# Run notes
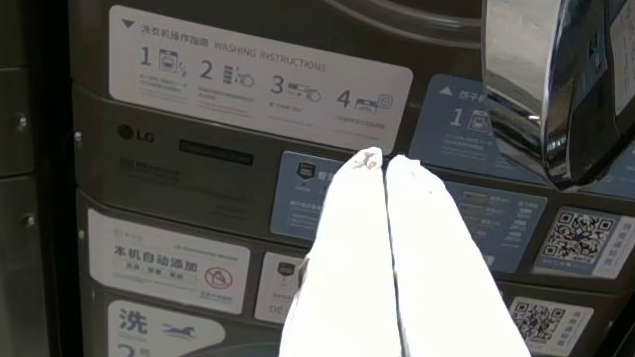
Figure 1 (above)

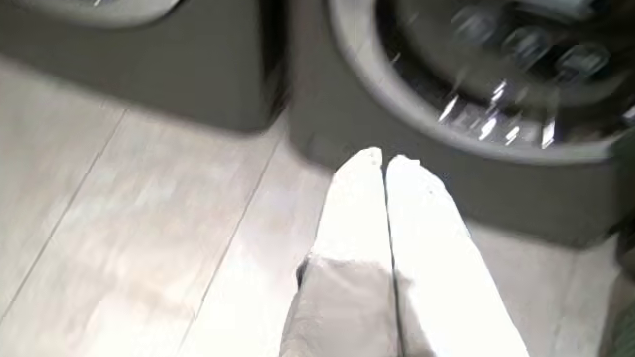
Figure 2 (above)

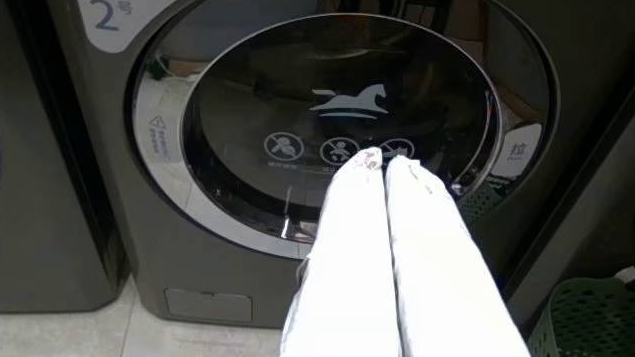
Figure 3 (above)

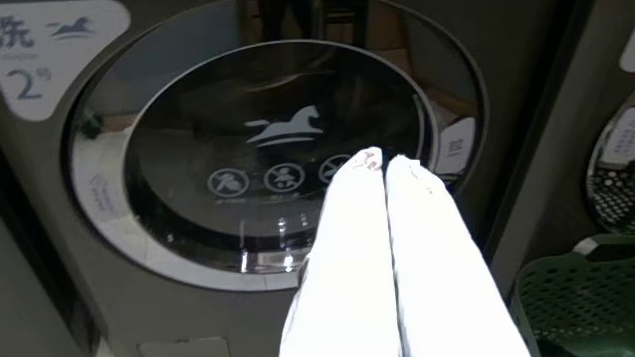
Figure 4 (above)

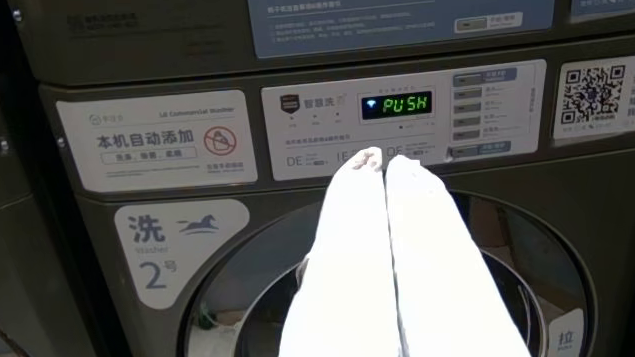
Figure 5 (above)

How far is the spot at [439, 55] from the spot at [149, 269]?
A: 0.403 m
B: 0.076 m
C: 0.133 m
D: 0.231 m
A: 0.403 m
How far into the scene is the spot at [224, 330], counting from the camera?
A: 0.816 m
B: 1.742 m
A: 0.816 m
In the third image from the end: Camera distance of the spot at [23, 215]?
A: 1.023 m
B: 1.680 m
A: 1.023 m
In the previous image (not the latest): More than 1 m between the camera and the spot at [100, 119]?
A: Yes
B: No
B: No
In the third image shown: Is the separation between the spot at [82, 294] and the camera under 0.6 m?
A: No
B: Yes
A: No
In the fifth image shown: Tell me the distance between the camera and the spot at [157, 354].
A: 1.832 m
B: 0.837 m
B: 0.837 m
